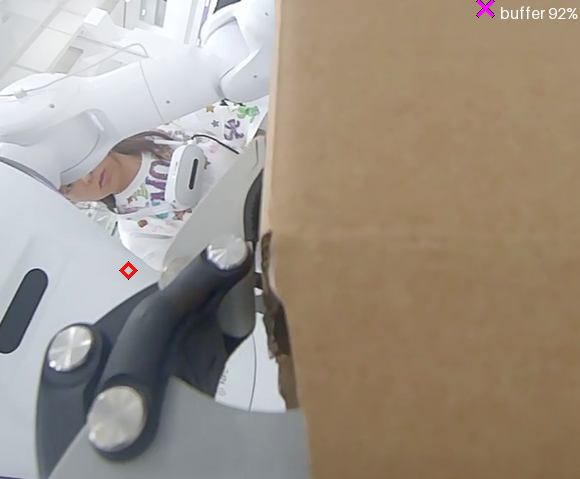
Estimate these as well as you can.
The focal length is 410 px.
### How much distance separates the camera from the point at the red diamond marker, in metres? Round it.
0.45

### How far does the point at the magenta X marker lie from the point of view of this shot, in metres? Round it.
0.09

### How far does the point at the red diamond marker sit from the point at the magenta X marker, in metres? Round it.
0.44

